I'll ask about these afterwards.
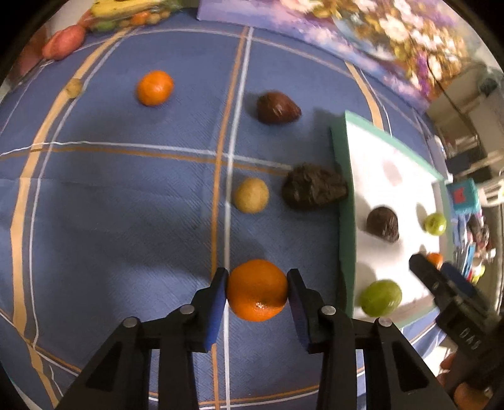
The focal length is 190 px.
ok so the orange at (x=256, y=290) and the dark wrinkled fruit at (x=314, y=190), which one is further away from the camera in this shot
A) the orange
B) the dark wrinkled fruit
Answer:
B
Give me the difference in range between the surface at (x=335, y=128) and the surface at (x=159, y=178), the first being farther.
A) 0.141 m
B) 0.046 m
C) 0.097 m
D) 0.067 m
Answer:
B
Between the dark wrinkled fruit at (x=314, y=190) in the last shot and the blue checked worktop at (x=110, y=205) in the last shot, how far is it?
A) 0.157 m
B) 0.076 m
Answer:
A
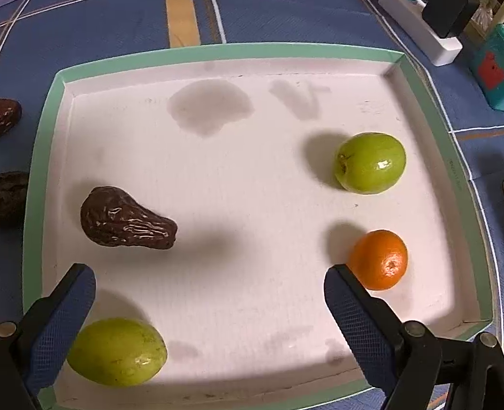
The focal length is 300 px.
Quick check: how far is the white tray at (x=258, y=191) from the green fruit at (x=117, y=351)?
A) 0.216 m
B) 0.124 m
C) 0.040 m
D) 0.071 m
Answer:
B
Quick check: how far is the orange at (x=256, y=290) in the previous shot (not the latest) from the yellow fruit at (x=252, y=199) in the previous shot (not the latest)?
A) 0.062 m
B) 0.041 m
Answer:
A
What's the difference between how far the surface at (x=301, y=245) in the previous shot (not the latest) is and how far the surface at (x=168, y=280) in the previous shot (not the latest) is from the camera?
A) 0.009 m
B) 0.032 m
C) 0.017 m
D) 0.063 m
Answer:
B
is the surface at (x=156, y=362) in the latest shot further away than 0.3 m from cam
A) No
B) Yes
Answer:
A
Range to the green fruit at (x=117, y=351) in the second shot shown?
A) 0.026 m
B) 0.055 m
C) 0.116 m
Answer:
C
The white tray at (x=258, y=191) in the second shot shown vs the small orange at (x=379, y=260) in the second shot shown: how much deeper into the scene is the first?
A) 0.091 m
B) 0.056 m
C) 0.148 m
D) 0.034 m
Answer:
D
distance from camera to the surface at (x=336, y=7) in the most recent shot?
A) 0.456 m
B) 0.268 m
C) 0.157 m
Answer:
B
